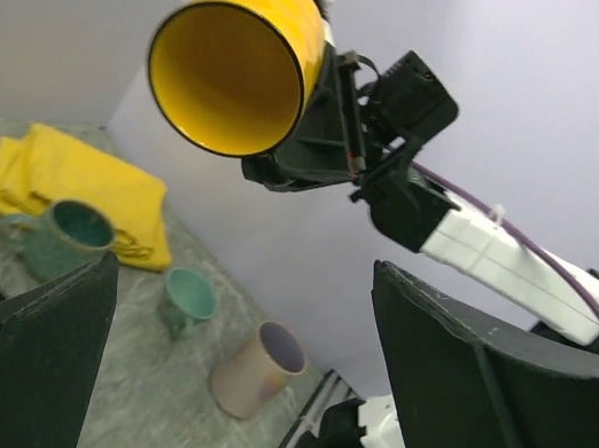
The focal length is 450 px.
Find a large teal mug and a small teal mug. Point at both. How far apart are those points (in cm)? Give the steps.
Large teal mug: at (55, 241), depth ≈ 53.7 cm
Small teal mug: at (188, 304), depth ≈ 67.1 cm
Difference in the image plane ≈ 17.2 cm
Depth difference = 67.1 - 53.7 = 13.4 cm
Straight-line distance = sqrt(difference in the image plane^2 + depth difference^2) = sqrt(17.2^2 + 13.4^2) = 21.8 cm
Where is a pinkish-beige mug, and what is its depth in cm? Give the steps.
Position in the image: (257, 371)
Edge pixels: (219, 406), (294, 336)
Span in the image = sqrt((294 - 219)^2 + (406 - 336)^2) = 103 px
Real span ≈ 13.9 cm
Depth = focal length * real span / span in the image = 450 * 13.9 / 103 = 60.7 cm
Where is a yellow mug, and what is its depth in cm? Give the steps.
Position in the image: (234, 62)
Edge pixels: (164, 115), (321, 19)
Span in the image = sqrt((321 - 164)^2 + (115 - 19)^2) = 184 px
Real span ≈ 11.2 cm
Depth = focal length * real span / span in the image = 450 * 11.2 / 184 = 27.4 cm
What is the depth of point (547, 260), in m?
0.401
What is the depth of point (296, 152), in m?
0.288
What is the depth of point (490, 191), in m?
0.712
